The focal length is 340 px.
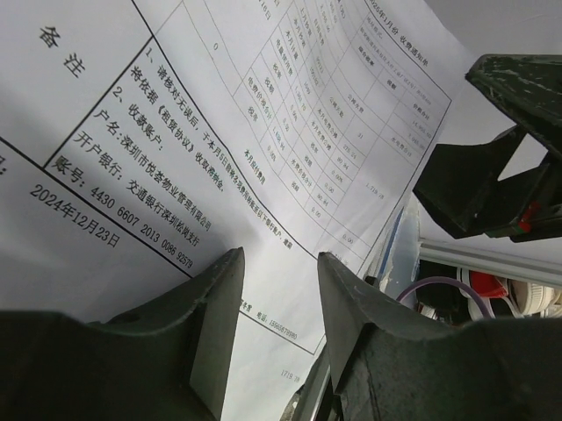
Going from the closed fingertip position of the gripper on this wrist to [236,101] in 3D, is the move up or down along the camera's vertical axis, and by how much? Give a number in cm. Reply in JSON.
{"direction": "up", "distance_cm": 6.2}

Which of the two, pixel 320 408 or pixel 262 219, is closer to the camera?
pixel 262 219

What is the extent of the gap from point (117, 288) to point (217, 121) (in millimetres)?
65

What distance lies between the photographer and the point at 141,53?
0.092m

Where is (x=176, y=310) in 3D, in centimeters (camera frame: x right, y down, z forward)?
(-2.4, 2.2, 7.9)

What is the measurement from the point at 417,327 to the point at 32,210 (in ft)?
0.287

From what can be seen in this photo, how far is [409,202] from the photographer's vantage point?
1.566 ft

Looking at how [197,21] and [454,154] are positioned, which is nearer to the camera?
[197,21]

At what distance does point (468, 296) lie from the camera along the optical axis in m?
0.635

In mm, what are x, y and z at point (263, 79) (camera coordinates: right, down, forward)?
(-8, -56, 141)

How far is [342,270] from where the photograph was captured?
0.115m

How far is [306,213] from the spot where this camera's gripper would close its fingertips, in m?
0.052

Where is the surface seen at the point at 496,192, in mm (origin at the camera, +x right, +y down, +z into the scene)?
(145, -14, 230)

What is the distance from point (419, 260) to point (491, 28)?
1.417 ft

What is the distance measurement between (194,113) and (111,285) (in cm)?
5.9

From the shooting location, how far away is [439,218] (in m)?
0.239

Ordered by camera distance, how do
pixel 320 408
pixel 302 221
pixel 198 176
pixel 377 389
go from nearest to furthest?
1. pixel 377 389
2. pixel 198 176
3. pixel 302 221
4. pixel 320 408

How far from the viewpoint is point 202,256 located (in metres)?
0.129

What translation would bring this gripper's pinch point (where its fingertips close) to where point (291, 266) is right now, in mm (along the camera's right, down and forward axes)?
(7, 10, 43)

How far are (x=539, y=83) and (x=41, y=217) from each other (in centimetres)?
18.1

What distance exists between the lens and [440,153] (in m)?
0.232

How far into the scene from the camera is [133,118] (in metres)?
0.094

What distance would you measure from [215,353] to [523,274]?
62.2cm

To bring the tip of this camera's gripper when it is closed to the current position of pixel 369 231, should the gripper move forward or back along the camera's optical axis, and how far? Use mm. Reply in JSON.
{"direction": "forward", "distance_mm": 80}

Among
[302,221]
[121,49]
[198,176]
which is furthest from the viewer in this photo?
[302,221]

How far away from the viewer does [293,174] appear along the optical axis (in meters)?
0.178

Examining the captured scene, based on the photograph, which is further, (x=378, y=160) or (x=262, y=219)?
(x=378, y=160)
